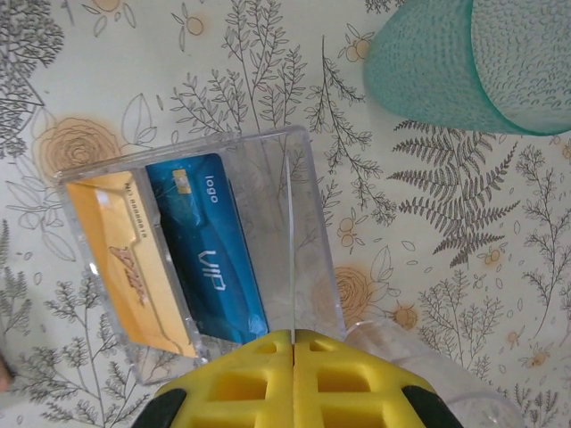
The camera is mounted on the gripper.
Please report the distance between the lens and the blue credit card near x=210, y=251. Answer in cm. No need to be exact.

It's about 16 centimeters away.

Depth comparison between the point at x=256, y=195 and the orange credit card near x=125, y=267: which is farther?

The more distant is the point at x=256, y=195.

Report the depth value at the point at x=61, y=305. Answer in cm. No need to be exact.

Around 19 centimeters.

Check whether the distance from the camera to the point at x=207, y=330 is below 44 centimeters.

yes

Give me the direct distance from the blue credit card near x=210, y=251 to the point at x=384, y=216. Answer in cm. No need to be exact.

Around 12 centimeters.

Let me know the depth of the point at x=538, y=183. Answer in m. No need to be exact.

Looks like 0.26 meters.

